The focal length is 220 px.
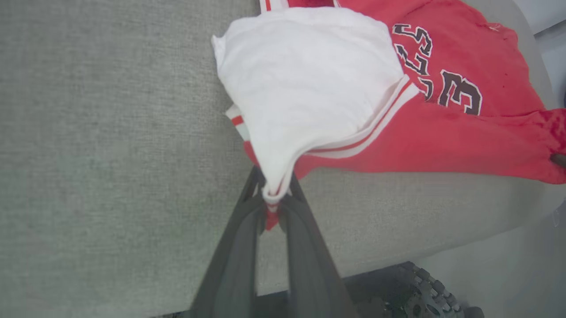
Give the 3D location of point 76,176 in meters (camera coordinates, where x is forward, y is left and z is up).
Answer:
(0.118, 0.116, -0.015)

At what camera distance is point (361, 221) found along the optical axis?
0.184 meters

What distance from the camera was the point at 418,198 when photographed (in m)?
0.210

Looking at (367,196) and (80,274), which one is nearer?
(80,274)

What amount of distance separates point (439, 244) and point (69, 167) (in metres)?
0.322

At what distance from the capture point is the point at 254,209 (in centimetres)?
7.7

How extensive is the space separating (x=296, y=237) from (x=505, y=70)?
38.0 cm

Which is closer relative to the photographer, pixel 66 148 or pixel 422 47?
pixel 66 148

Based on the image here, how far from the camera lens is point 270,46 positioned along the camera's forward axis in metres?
0.114

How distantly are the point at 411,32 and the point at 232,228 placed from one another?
252 mm

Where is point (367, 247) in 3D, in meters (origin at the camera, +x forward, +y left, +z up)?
(0.185, -0.074, -0.085)

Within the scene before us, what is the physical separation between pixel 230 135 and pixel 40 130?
10.5 centimetres

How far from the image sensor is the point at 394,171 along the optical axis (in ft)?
0.642

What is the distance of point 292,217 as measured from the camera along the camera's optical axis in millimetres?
73

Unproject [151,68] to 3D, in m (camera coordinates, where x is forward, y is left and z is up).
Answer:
(0.137, 0.084, 0.053)

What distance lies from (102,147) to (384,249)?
230 mm

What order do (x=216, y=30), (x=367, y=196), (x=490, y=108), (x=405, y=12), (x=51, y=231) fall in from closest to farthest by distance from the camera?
1. (x=51, y=231)
2. (x=216, y=30)
3. (x=367, y=196)
4. (x=405, y=12)
5. (x=490, y=108)

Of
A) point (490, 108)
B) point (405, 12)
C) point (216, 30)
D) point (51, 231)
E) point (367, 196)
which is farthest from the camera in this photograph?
point (490, 108)

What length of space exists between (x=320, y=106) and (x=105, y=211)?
13.4cm

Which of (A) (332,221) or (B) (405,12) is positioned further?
(B) (405,12)

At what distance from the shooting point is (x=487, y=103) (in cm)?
25.0

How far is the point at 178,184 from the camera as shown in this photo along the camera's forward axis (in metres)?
0.136

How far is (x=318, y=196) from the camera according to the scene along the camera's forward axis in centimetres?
16.9
